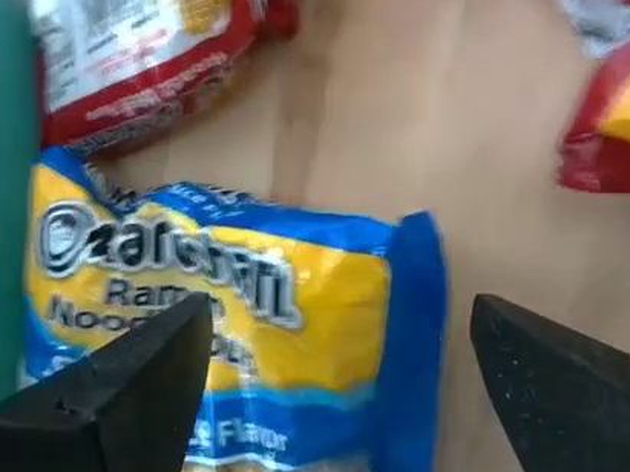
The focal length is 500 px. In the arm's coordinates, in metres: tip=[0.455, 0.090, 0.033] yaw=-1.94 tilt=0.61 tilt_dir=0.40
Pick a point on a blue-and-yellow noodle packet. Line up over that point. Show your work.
Blue-and-yellow noodle packet: pixel (262, 279)
Where the gripper would land: (344, 314)
Gap right in the picture: about -0.017 m
Gap up in the picture: about 0.007 m
Picture right, in the arm's axes = (cos(yaw), sin(yaw)) = (cos(-1.94), sin(-1.94)) = (-0.361, -0.933)
Picture up, in the arm's axes = (-sin(yaw), cos(yaw)) = (0.933, -0.361)
Move = gap right * picture right + gap up * picture up = -0.017 * (-0.361, -0.933) + 0.007 * (0.933, -0.361) = (0.013, 0.013) m
New position = tip + move = (0.455, 0.090) + (0.013, 0.013) = (0.468, 0.103) m
Length of the move = sqrt(0.013^2 + 0.013^2) = 0.018 m
Lined up before the move (within 0.02 m)? 0.018 < 0.02, so yes
